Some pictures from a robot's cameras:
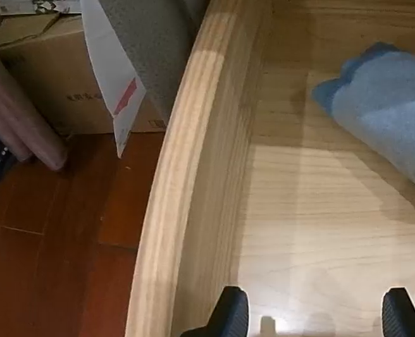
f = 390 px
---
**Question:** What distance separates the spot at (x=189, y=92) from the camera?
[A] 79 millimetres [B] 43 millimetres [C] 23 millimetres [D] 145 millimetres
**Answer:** D

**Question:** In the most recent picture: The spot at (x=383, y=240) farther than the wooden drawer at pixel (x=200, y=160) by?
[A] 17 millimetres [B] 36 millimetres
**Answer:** B

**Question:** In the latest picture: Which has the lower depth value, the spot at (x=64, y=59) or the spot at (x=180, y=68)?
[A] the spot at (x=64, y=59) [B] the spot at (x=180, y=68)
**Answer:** B

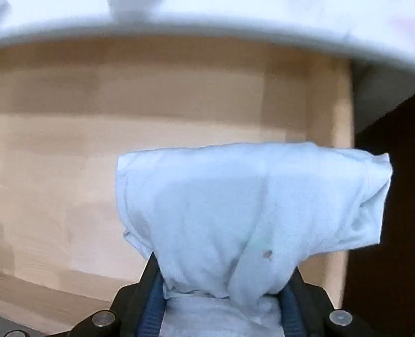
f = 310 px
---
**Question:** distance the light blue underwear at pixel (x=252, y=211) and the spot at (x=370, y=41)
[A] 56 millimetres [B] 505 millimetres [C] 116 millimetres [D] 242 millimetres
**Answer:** C

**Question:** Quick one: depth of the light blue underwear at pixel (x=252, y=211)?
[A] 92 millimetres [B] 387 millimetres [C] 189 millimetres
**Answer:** A

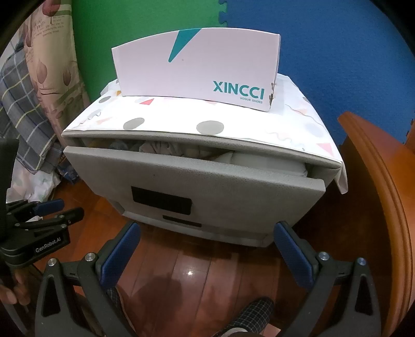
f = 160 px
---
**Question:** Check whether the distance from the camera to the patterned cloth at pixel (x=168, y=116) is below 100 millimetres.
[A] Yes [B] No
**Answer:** B

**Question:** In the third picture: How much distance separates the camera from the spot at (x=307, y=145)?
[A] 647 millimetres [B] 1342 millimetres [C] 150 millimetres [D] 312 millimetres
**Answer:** C

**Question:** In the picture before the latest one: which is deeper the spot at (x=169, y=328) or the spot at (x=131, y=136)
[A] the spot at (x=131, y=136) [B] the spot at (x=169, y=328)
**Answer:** A

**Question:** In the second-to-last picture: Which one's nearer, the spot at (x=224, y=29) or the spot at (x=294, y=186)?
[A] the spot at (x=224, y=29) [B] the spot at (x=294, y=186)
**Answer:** B

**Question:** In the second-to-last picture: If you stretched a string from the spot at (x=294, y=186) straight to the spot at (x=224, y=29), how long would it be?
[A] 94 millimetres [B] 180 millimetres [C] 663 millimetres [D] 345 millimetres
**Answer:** A

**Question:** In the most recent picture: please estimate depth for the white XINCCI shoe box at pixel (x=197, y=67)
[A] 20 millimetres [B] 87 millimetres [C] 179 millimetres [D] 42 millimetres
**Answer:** C

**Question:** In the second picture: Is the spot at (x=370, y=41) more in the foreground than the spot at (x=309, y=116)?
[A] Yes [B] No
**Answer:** A

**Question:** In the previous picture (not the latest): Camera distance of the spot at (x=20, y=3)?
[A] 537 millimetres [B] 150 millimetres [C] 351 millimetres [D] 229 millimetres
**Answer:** B

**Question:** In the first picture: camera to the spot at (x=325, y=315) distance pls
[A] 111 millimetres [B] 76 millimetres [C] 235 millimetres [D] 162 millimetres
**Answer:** D

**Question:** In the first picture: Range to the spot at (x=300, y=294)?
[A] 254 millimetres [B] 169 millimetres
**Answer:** B

